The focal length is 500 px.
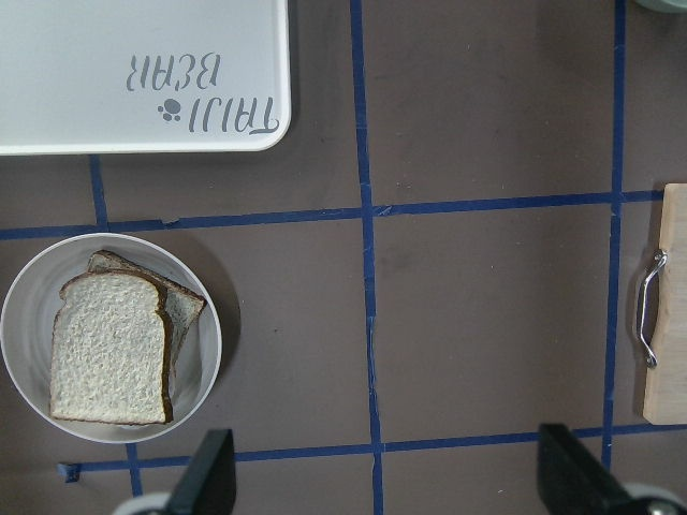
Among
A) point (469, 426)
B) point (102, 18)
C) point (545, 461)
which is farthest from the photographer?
point (469, 426)

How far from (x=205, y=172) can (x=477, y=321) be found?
293 millimetres

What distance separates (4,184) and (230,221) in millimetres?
207

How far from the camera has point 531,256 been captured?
47.6 centimetres

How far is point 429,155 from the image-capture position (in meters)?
0.458

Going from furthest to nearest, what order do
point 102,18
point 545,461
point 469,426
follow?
point 469,426 > point 102,18 > point 545,461

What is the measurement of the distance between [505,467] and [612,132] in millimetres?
345

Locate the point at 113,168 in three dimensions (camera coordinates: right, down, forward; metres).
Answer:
(-0.211, -0.080, 0.453)

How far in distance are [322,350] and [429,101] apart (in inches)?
9.98

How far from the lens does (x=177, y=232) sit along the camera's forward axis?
462 mm

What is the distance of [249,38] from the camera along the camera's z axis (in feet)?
1.428

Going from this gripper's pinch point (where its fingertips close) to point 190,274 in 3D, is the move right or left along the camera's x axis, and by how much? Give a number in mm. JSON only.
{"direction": "left", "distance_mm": 148}

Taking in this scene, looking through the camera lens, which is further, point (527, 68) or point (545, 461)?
point (527, 68)

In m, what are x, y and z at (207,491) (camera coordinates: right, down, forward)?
(-0.033, 0.056, 0.118)

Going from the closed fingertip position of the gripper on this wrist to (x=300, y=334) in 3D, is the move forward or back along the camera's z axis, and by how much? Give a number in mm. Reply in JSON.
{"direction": "forward", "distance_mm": 321}

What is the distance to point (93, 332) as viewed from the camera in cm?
43.5

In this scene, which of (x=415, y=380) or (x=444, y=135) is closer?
(x=444, y=135)

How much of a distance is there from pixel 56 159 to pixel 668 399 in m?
0.627

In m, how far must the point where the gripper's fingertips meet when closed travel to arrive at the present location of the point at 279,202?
0.328

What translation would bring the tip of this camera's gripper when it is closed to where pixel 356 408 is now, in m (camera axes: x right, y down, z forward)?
(-0.001, 0.092, 0.336)

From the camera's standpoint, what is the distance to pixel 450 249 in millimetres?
473

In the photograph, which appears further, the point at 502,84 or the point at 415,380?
the point at 415,380

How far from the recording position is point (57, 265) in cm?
45.3

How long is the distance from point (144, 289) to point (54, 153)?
14.6 centimetres

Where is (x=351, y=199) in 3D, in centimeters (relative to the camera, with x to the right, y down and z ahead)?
(0.5, -5.4, 46.2)

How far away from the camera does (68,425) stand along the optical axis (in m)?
0.464

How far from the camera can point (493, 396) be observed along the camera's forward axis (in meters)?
0.498
